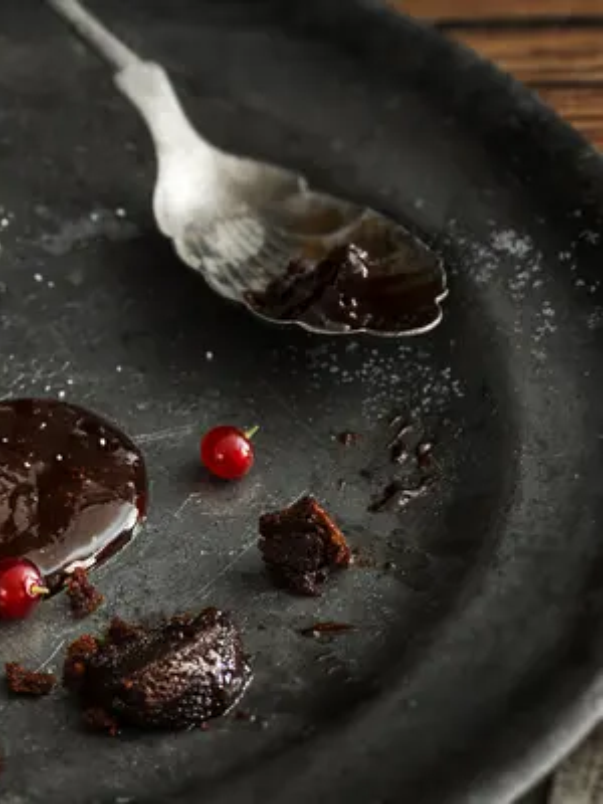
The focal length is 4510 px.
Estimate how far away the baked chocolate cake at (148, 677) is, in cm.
71.5
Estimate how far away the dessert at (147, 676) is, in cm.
71.5
